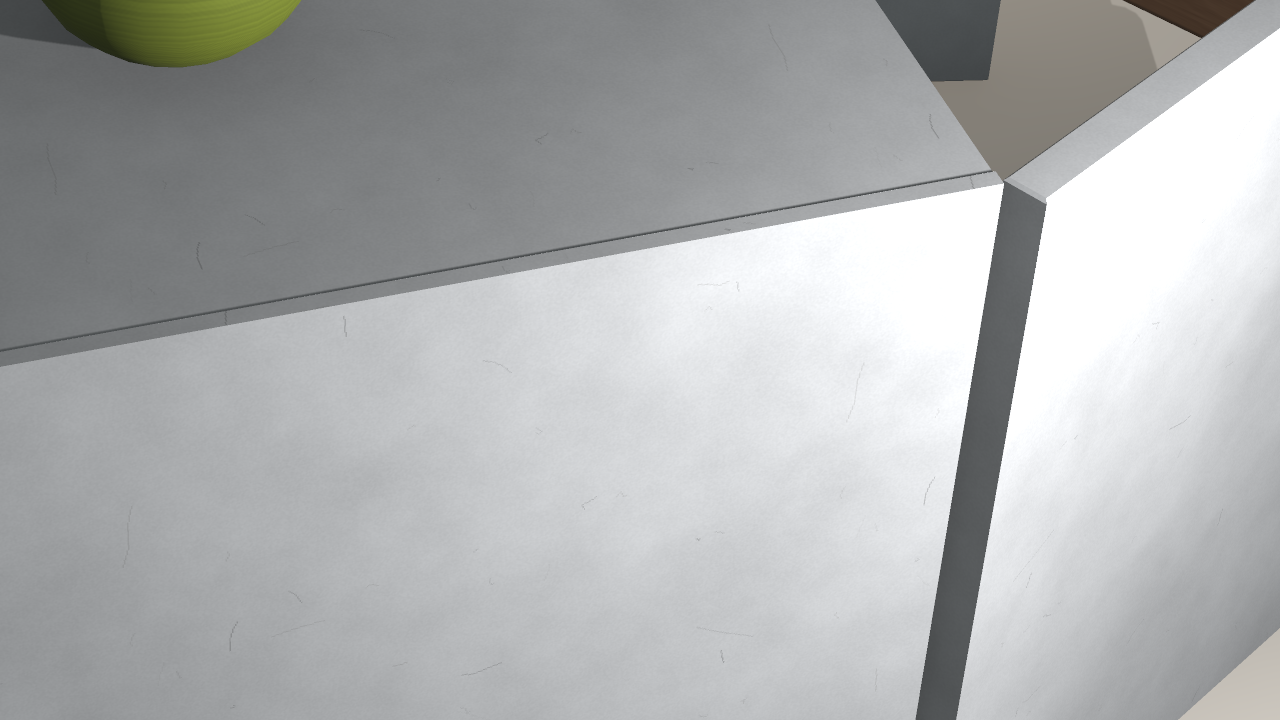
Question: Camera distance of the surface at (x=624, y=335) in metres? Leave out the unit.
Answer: 0.933

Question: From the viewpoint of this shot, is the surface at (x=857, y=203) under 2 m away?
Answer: yes

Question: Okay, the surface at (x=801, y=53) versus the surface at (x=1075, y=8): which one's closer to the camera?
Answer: surface at (x=801, y=53)

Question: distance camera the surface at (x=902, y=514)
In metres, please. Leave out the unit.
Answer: 1.015

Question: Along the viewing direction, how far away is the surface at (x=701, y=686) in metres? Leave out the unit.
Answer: 1.033

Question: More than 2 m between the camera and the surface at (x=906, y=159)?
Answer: no

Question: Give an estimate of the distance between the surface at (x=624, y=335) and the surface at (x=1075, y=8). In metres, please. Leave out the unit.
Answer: 0.638

